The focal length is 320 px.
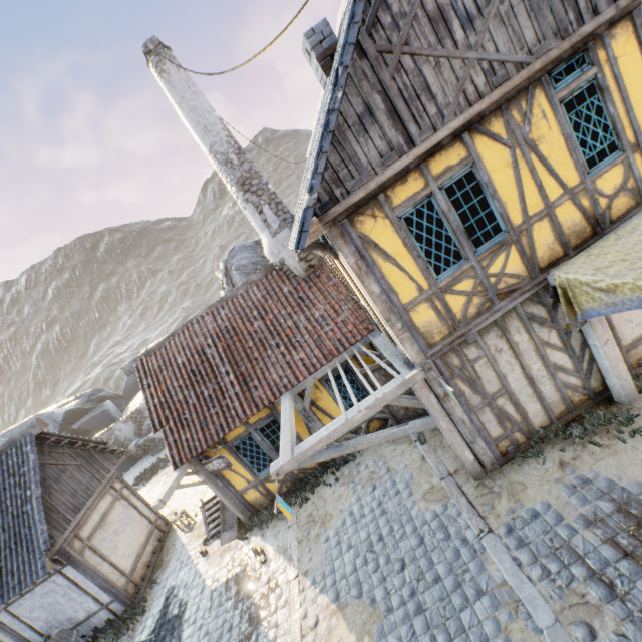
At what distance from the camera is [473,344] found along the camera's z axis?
19.1 feet

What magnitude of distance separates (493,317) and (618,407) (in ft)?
10.3

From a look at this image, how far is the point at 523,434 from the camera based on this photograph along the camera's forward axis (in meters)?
6.41

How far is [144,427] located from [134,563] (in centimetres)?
1341

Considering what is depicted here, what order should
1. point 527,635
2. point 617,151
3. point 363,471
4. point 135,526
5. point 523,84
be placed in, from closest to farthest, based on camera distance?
point 527,635, point 523,84, point 617,151, point 363,471, point 135,526

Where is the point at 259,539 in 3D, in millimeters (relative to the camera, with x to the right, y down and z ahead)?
(-1715, 6064, 8922)

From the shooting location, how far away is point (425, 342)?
568 cm

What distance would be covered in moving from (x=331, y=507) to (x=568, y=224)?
8089mm

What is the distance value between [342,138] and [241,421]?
277 inches

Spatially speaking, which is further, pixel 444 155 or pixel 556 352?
pixel 556 352

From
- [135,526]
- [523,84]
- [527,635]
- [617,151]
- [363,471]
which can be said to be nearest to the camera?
[527,635]

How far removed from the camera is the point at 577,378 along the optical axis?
6242 millimetres

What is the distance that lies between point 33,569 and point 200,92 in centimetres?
1315

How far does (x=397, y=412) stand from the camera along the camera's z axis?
8992 mm

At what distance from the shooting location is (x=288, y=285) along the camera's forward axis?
9.77 meters

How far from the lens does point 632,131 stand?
5227 millimetres

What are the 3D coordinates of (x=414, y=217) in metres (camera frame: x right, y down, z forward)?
(1.50, -1.67, 5.15)

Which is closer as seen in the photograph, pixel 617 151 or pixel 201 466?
pixel 617 151

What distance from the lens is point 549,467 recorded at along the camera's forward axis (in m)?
5.94

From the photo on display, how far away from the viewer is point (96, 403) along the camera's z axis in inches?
1094

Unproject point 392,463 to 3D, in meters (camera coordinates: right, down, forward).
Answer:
(1.85, 3.68, 8.27)

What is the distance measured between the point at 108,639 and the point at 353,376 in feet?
32.3
